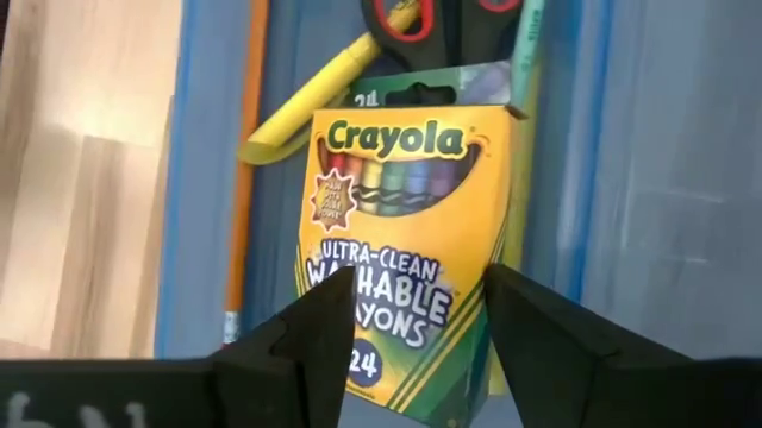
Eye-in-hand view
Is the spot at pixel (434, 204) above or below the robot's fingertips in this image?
Above

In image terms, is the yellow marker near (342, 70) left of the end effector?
Yes

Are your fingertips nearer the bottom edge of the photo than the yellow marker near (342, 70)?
Yes

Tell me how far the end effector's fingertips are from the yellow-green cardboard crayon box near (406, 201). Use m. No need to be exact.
0.02

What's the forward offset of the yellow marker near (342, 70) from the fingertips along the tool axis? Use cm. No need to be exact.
5

